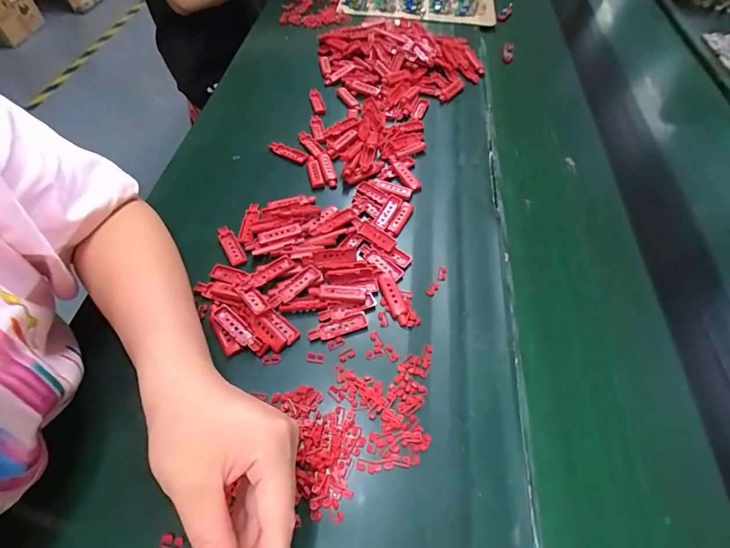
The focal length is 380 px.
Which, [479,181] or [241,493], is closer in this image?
[241,493]

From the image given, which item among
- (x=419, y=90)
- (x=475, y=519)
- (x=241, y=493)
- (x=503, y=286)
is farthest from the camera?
(x=419, y=90)

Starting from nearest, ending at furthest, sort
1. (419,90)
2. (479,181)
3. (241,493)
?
1. (241,493)
2. (479,181)
3. (419,90)

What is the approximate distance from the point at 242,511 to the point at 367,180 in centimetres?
34.9

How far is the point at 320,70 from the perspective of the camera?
1.949 ft

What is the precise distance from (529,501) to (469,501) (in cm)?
4.7

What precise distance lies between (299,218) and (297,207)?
18 mm

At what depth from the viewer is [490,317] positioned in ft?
1.188

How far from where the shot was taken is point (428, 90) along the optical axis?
1.889 feet

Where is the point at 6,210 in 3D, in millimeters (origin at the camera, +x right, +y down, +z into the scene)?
(-204, -36, 216)

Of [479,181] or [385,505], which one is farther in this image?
[479,181]

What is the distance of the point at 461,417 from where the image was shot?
1.005 ft

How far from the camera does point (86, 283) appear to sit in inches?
11.74

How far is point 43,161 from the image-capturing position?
9.89 inches

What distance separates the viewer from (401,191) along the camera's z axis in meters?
0.439

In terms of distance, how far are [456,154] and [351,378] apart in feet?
1.056

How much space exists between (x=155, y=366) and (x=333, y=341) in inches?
5.91

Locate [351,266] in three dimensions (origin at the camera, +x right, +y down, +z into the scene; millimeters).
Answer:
(-14, -7, 375)

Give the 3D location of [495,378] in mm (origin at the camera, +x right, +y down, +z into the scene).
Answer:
(113, 91, 327)

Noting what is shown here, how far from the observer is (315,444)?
290 millimetres

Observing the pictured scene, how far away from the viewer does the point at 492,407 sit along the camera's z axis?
31.2 centimetres

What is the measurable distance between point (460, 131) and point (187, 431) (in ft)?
1.549

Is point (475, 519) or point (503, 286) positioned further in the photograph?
point (503, 286)
